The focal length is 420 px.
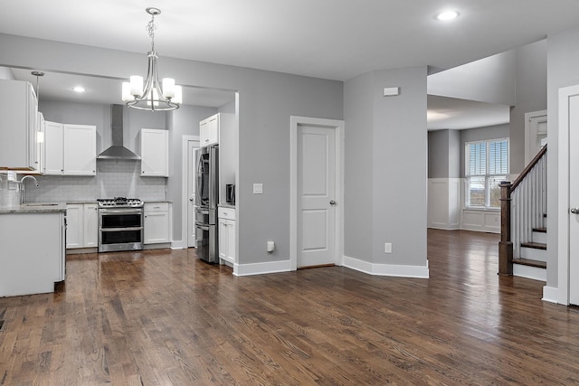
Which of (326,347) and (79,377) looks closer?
(79,377)

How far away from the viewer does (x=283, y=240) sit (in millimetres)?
5516

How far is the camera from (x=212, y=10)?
356 centimetres

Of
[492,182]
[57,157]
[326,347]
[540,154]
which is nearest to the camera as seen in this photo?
[326,347]

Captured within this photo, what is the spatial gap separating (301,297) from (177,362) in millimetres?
1781

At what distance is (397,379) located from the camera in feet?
7.72

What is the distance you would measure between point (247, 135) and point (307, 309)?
2.43 meters

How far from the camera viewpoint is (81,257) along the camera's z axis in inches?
263

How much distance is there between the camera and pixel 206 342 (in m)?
2.93

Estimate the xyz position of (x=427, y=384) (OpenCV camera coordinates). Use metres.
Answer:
(0.74, 1.03, 2.28)

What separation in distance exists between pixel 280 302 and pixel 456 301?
167cm

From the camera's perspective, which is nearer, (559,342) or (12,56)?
(559,342)

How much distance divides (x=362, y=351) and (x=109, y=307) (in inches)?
91.0

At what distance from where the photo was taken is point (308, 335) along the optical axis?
306cm

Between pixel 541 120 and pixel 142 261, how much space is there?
6774mm

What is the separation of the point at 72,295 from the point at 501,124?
9922 mm

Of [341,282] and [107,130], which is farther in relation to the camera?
[107,130]

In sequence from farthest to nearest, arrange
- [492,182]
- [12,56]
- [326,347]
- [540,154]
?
[492,182]
[540,154]
[12,56]
[326,347]

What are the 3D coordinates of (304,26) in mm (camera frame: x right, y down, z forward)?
(139, -1549, 3941)

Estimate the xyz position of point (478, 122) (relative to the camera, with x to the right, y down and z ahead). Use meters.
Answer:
(4.47, -1.67, 10.04)

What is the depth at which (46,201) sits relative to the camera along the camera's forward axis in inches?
285

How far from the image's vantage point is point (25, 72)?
550 cm

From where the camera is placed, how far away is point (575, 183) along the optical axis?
385 cm
